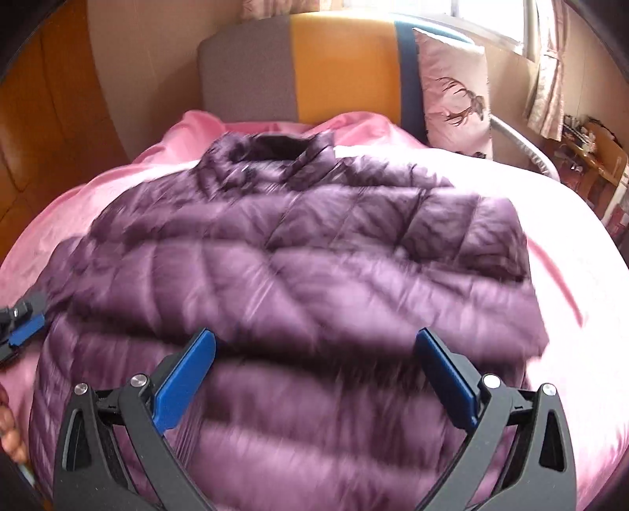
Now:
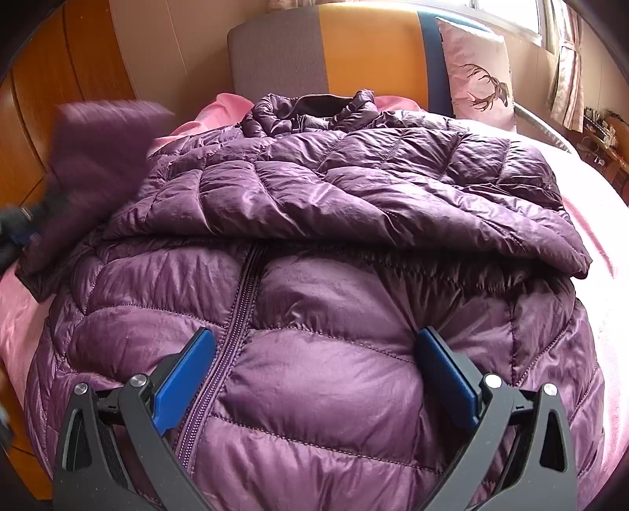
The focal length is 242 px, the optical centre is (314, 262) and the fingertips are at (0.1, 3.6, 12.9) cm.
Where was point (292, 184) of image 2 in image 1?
[233, 284]
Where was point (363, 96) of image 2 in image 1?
[319, 143]
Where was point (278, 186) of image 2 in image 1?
[218, 286]
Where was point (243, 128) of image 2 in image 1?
[199, 175]
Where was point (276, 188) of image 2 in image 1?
[217, 289]
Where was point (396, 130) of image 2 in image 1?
[351, 191]
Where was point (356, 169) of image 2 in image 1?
[301, 255]
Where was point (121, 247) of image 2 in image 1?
[89, 323]
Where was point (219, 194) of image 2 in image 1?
[164, 296]
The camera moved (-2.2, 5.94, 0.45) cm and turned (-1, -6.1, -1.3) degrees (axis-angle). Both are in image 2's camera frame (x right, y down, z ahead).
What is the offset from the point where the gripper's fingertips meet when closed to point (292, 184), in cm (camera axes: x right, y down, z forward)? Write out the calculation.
Match in image 1: (233, 284)
Lens distortion: small
Corrected for the turn = (233, 284) rotated by (1, 6.1, 1.3) degrees = (260, 278)
Disparity in y = 278 − 184 = 94 px
Pixels from centre = 278 − 262 = 16 px
Depth = (focal length × move down − pixels from centre × move ahead) / disparity = (242 × 5.94 − 16 × 0.45) / 94 = (1437.48 − 7.2) / 94 = 1430.28 / 94 = 15.2 cm
Right of the camera ≈ -1.5 cm
Down from the camera ≈ -5.1 cm
From the fingertips = (right, down, depth) − fingertips = (-1.5, -5.1, 15.2) − (0.1, 3.6, 12.9) = (-1.6, -8.7, 2.3) cm
Would closing now pinch that exact spot? no
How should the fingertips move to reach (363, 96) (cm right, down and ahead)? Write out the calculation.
Match in image 1: (319, 143)
Lens distortion: too large to triangulate
Depth by eye ≈ 22.7 cm
Right of the camera ≈ 5.6 cm
Down from the camera ≈ -19.2 cm
From the fingertips = (right, down, depth) − fingertips = (5.6, -19.2, 22.7) − (0.1, 3.6, 12.9) = (5.5, -22.8, 9.8) cm
Would closing now pinch that exact spot? no
